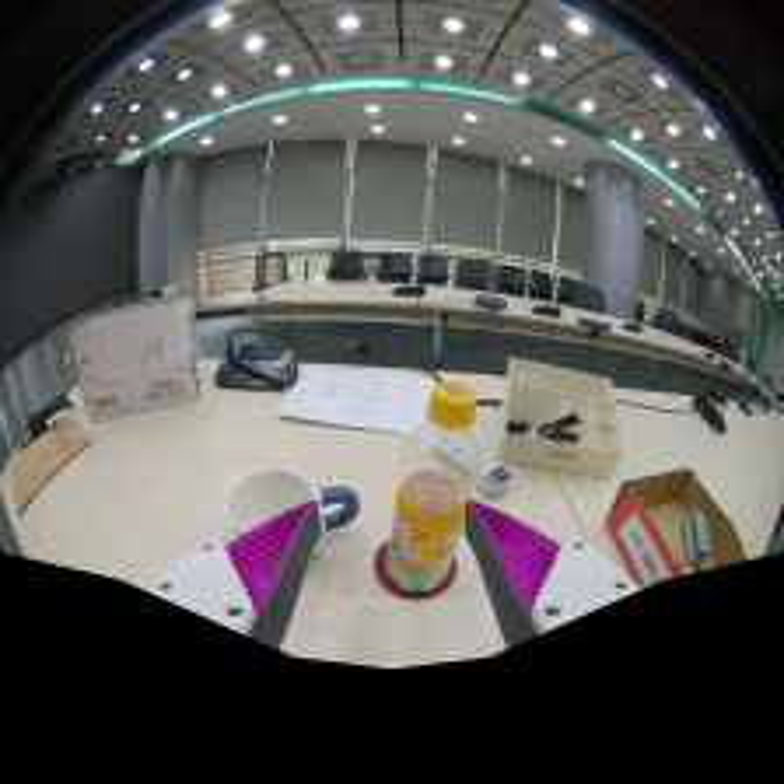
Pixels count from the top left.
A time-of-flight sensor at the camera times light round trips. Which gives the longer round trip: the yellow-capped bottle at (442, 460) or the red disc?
the red disc
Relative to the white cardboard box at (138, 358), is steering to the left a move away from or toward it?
toward
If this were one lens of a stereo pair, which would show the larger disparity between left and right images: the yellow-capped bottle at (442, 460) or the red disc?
the yellow-capped bottle
